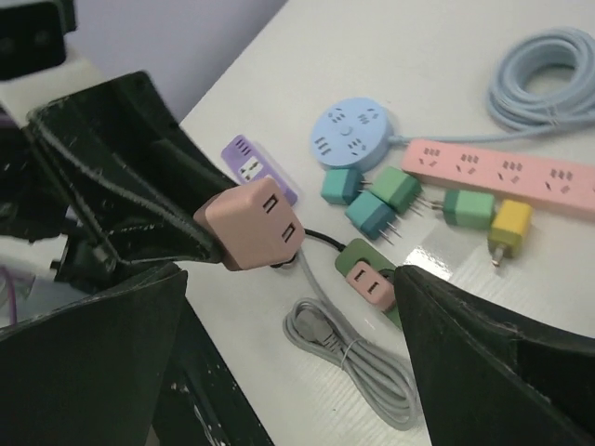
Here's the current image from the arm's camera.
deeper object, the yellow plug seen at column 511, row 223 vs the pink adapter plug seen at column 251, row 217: the yellow plug
